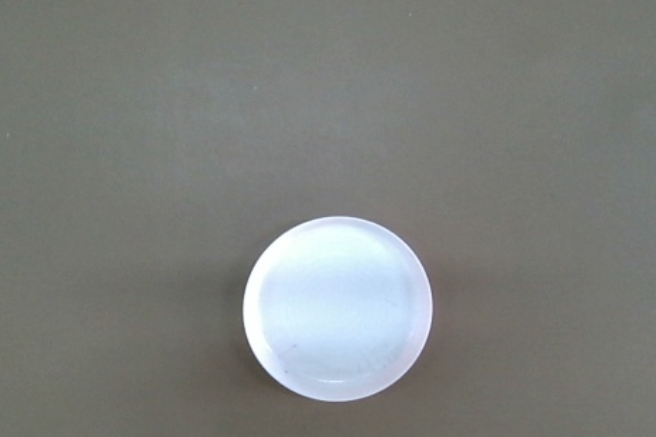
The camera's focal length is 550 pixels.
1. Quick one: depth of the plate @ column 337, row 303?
54 cm
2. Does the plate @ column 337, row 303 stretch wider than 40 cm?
No
